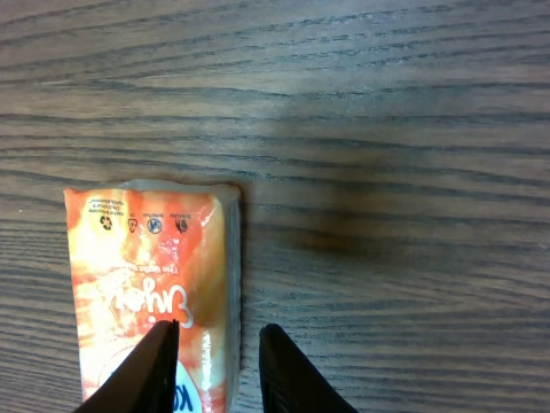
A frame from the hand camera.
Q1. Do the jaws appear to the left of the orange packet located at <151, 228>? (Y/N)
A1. N

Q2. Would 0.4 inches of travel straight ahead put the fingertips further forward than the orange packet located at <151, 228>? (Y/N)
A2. N

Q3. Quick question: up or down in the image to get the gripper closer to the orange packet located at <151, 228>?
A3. Up

